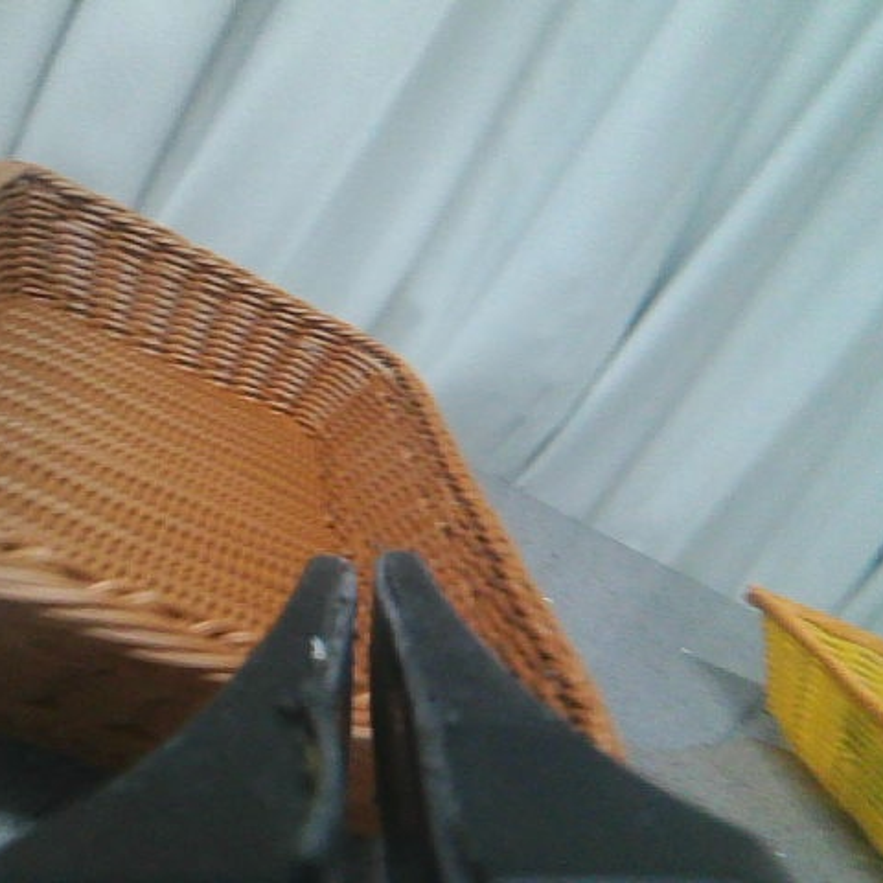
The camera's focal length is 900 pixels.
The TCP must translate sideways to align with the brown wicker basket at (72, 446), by 10.5 centimetres left.
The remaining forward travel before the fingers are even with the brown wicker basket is 21.7 centimetres.
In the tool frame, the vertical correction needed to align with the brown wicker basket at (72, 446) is 6.2 centimetres down.
